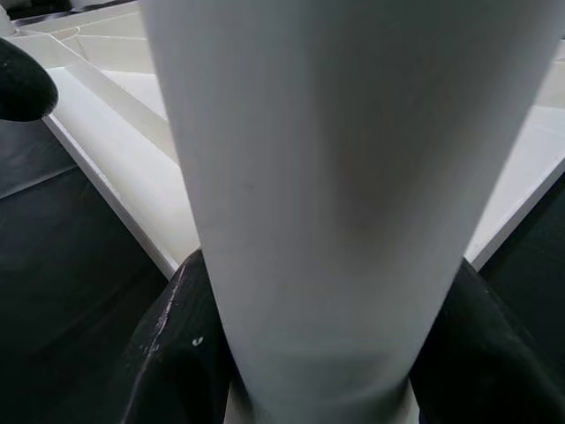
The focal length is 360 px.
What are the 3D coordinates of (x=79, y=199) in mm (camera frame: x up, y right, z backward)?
(6, -140, -248)

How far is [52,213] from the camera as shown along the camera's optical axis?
0.782ft

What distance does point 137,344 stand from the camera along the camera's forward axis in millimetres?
57

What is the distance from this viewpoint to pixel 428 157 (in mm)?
48

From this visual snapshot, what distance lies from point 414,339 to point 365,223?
0.88 inches

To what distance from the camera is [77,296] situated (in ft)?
0.619

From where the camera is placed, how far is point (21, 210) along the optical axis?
241 millimetres

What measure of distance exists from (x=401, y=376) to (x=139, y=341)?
4.5 cm

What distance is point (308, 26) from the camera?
40 millimetres

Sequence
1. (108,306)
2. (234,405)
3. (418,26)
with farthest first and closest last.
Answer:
(108,306), (234,405), (418,26)

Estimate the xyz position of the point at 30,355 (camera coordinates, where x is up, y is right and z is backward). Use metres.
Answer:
(-0.069, -0.118, -0.168)

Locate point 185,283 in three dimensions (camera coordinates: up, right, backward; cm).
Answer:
(-1.4, -1.7, -6.6)

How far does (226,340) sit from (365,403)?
0.026m

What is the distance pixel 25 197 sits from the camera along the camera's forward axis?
252 mm

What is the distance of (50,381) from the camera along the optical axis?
0.160 meters

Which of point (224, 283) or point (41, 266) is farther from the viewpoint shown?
point (41, 266)

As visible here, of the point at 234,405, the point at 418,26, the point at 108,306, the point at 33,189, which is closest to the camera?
the point at 418,26

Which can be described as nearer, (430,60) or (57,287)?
(430,60)

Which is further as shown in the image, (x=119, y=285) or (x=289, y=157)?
(x=119, y=285)

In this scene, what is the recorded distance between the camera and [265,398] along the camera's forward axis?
0.205 ft

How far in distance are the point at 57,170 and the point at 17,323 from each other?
13.4cm

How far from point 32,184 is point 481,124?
30.1 centimetres
